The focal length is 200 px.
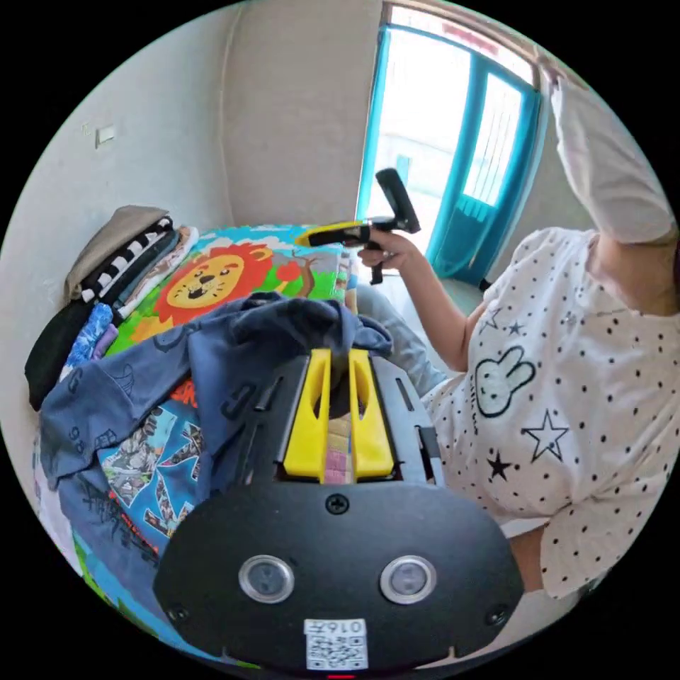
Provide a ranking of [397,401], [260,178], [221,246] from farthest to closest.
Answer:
[260,178] > [221,246] > [397,401]

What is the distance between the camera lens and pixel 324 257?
25.05 inches

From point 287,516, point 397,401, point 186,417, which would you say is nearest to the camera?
point 287,516

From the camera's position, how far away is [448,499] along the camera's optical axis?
0.045 metres

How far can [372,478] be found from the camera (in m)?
0.061

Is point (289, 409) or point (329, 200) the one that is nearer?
point (289, 409)

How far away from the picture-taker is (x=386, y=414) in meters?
0.080

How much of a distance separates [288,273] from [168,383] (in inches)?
17.39

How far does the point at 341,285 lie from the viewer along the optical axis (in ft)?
1.836

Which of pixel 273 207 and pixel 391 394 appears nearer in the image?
pixel 391 394

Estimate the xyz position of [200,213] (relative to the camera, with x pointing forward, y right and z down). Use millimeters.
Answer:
(1210, -1224, -1141)

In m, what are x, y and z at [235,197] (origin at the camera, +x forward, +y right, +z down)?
(1.443, -1.055, -1.456)

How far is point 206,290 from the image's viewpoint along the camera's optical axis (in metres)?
0.525

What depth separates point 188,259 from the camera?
0.647 m

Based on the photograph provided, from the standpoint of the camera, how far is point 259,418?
7.5cm

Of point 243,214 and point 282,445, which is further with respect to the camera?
point 243,214

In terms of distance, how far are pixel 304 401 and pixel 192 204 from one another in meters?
1.945

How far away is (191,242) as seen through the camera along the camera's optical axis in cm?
70.7

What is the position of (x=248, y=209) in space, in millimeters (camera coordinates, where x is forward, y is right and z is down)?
(1559, -944, -1358)

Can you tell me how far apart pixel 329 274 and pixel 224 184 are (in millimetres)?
1893

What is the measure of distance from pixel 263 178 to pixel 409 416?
2132 millimetres

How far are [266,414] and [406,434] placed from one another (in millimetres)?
58
